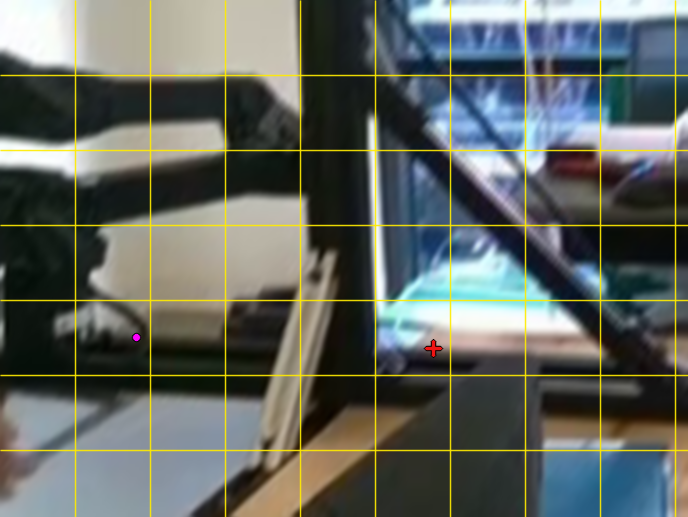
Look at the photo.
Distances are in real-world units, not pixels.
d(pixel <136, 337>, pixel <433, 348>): 233 millimeters.
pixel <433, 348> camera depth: 849 millimeters.
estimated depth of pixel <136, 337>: 933 millimeters.
